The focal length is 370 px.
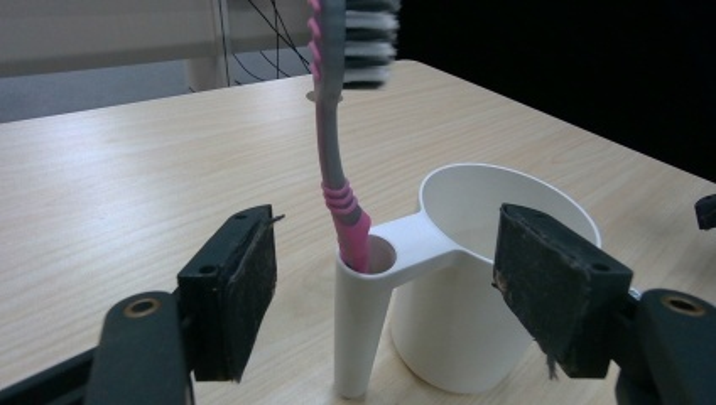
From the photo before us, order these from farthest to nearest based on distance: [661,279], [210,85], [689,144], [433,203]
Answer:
[210,85] > [689,144] > [661,279] > [433,203]

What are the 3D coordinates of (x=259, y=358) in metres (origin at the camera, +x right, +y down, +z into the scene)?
(-0.051, 0.082, 0.191)

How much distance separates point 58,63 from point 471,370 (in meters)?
1.559

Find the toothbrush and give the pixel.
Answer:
(336, 144)

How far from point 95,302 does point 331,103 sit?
20.2 centimetres

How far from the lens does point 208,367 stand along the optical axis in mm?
70

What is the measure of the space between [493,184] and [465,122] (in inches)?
12.41

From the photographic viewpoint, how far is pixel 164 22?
1317 millimetres

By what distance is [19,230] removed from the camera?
0.794ft

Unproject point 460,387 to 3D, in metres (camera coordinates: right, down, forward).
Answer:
(0.052, 0.094, 0.183)

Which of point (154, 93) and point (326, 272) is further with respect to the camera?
point (154, 93)

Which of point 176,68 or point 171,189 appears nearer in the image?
point 171,189

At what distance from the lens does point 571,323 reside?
2.77 inches

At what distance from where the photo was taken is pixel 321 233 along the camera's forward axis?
27.4cm

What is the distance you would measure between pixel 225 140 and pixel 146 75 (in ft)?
6.770

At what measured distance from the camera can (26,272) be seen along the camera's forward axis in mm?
216

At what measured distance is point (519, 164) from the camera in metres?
0.400

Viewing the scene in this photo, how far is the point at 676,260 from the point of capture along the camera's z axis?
11.67 inches
